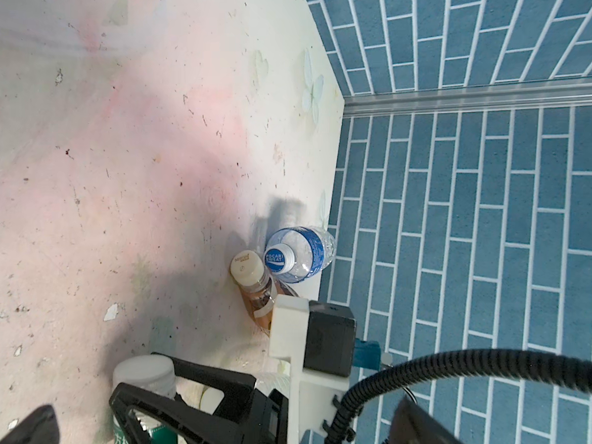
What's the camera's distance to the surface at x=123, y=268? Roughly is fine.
It's about 0.21 m away.

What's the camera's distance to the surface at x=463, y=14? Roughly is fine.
It's about 0.56 m away.

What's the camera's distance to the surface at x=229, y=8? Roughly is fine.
It's about 0.31 m away.

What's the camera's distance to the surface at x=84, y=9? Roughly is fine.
It's about 0.17 m away.

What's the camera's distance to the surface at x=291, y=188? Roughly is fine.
It's about 0.51 m away.

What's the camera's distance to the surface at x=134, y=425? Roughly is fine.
It's about 0.18 m away.

